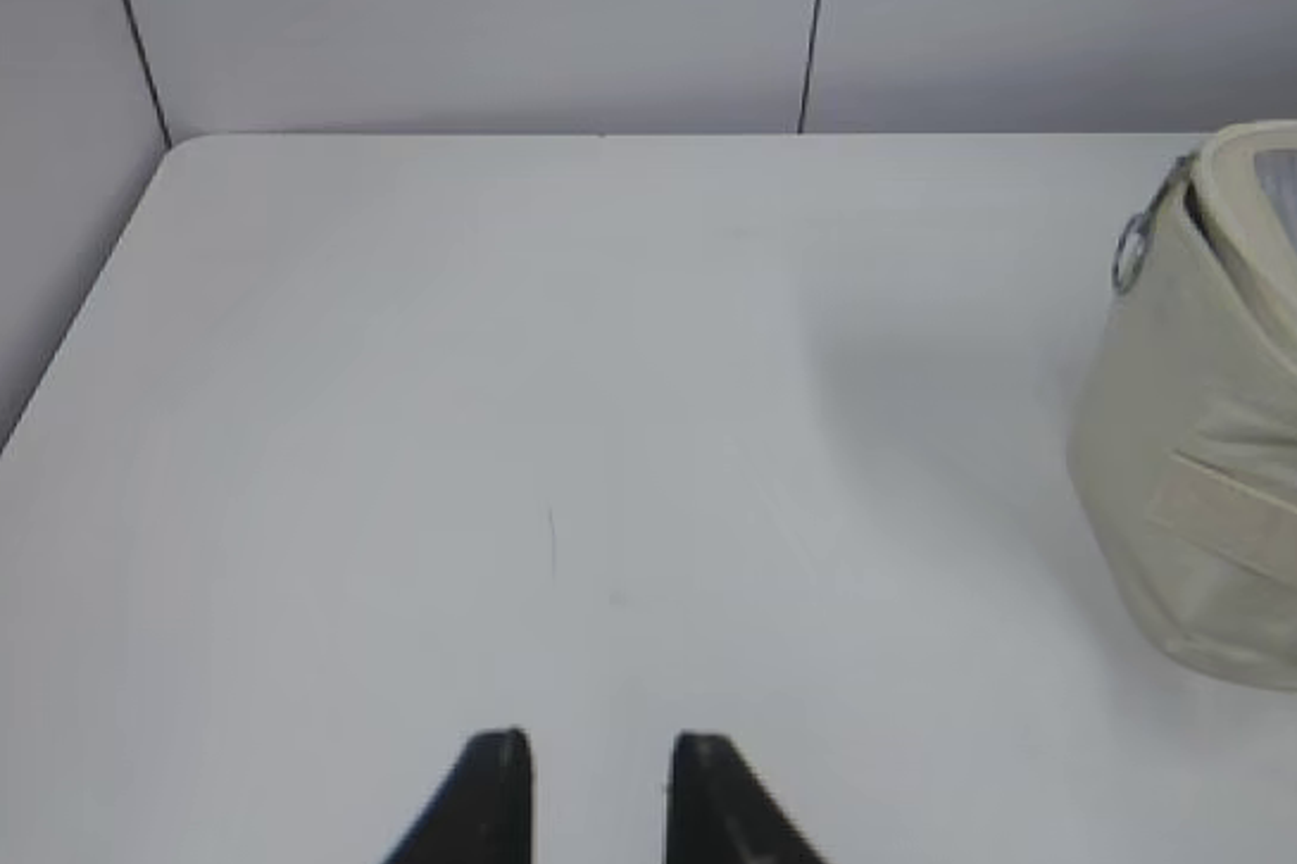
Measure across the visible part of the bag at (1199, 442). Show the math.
Real size ≈ 18.2 cm
Endpoints: (1199, 144), (1199, 672)
Apparent size = 672 - 144 = 528 px
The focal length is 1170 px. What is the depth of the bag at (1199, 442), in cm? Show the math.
Distance from the camera = focal length × real size / apparent size = 1170 × 18.2 / 528 = 40.3 cm
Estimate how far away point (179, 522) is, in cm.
47.4
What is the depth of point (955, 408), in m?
0.513
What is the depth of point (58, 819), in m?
0.384
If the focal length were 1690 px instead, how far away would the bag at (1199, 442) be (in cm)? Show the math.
Distance from the camera = focal length × real size / apparent size = 1690 × 18.2 / 528 = 58.3 cm
